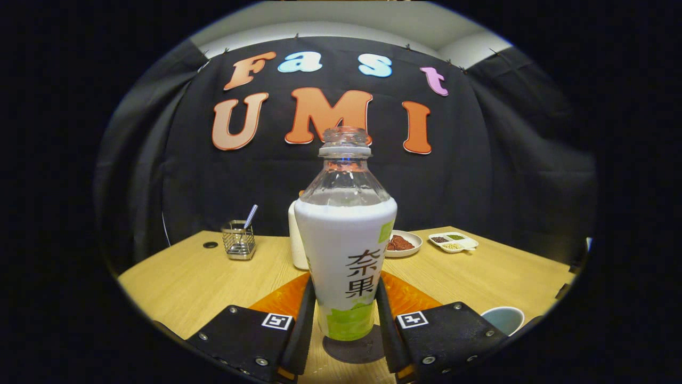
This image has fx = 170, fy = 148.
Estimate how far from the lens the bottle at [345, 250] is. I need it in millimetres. 85 millimetres
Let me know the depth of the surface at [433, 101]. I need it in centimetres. 70.6 centimetres
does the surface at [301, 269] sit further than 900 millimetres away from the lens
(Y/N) N
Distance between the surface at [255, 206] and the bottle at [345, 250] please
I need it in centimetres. 44.7 centimetres
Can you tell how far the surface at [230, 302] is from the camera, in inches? 7.9 inches
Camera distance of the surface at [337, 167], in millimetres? 94 millimetres
